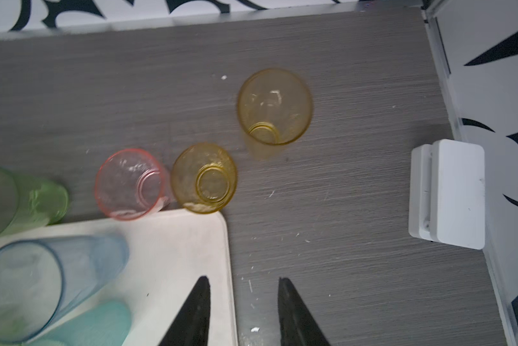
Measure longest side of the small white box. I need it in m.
0.141 metres.

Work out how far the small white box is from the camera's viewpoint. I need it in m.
0.312 metres.

